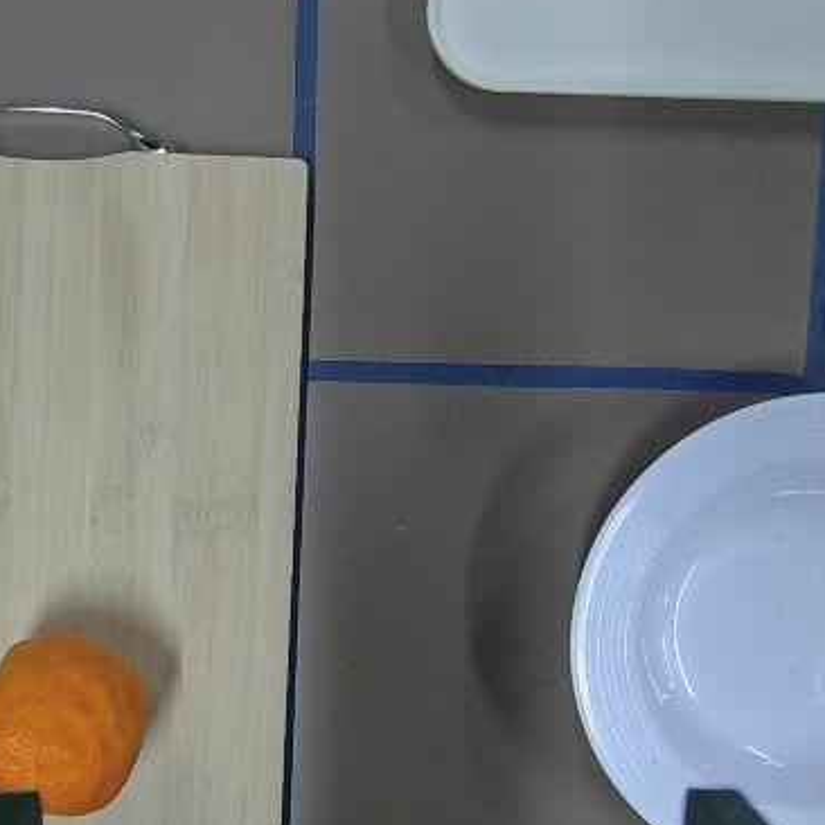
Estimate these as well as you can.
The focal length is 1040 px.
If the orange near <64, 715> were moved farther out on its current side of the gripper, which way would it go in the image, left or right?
left

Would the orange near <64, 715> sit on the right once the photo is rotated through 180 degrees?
yes

